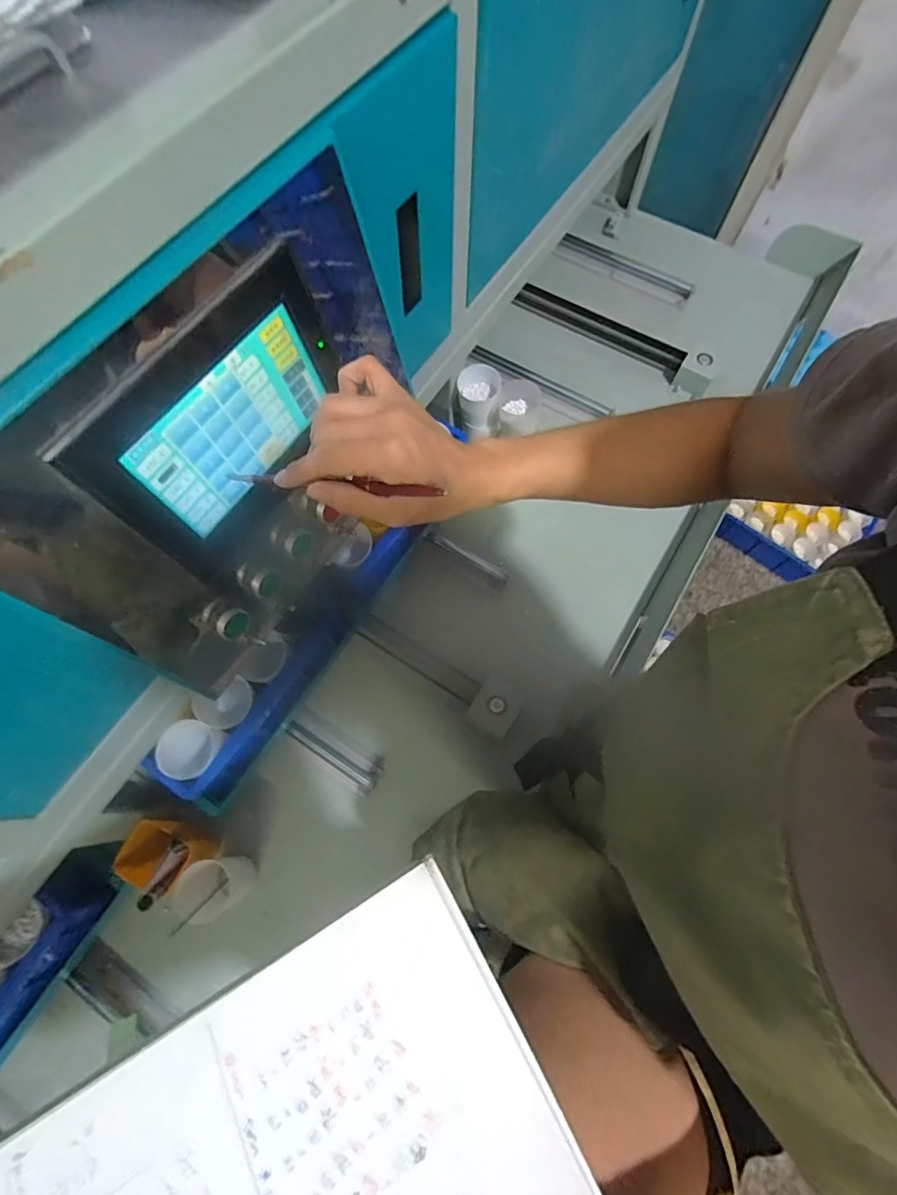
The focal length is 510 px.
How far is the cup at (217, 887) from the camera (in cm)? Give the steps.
Opposite edges: (173, 915), (249, 859)
Actual span ≈ 11.6 cm
Apparent span = √((249 - 173)² + (915 - 859)²) = 94 px
Distance = focal length · actual span / apparent span = 510 · 11.6 / 94 = 62.9 cm
